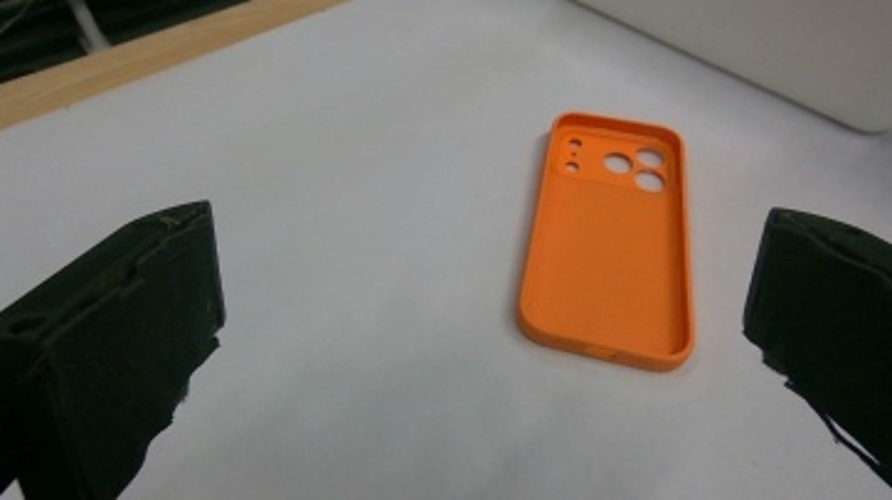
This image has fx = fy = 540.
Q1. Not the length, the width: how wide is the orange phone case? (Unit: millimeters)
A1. 76

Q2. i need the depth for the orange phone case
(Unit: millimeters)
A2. 251

